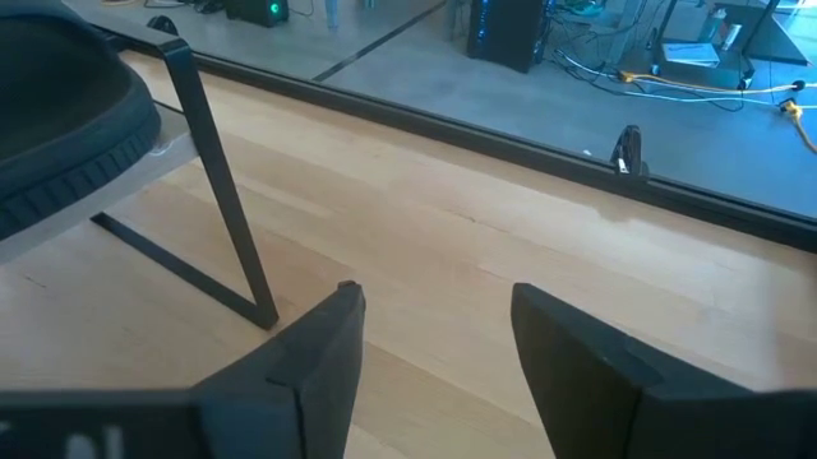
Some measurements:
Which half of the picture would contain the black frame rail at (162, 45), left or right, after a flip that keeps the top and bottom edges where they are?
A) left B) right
B
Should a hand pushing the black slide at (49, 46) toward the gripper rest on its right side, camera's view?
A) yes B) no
B
